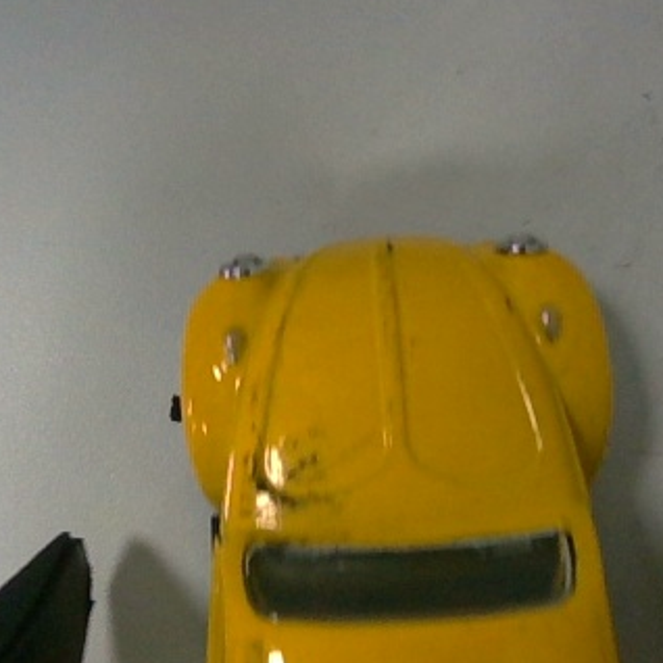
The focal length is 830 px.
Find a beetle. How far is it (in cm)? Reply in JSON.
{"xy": [401, 538], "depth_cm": 7.8}
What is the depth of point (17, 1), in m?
0.131
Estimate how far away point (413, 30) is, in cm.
12.3
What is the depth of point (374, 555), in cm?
7.8
